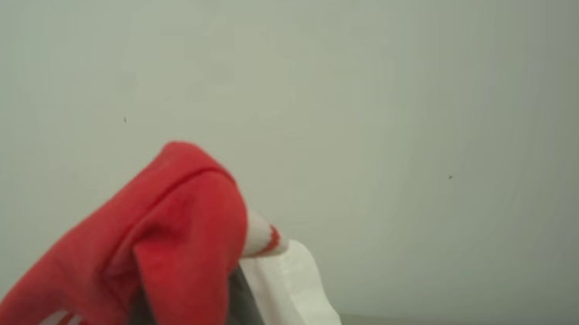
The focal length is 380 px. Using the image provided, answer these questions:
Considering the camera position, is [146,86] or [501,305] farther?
[501,305]

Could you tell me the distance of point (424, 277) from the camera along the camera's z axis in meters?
0.732

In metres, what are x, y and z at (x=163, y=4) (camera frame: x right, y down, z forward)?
(-0.193, -0.243, 0.587)

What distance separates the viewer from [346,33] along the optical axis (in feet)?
2.082

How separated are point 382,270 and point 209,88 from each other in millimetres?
451

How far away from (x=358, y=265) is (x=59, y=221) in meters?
0.555

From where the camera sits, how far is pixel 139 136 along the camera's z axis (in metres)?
0.612

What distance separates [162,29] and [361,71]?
0.317 metres

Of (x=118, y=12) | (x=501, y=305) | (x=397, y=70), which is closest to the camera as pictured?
(x=118, y=12)

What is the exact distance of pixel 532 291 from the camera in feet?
2.499

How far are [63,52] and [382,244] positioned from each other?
634mm

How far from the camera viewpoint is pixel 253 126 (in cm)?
64.1

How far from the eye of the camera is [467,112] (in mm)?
684

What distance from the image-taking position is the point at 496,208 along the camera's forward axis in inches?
28.43

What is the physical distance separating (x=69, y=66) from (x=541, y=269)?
0.903 metres

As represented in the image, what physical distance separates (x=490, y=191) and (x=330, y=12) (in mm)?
405

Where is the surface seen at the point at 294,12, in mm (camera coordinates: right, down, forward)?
(4, -225, 619)

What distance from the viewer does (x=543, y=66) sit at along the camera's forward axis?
2.234ft

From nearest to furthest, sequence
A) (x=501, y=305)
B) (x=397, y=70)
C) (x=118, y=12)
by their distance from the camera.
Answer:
(x=118, y=12) → (x=397, y=70) → (x=501, y=305)

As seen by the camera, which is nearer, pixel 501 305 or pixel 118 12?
pixel 118 12

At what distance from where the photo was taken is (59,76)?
0.576 m

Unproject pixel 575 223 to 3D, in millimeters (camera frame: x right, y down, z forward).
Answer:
(497, 111, 743)
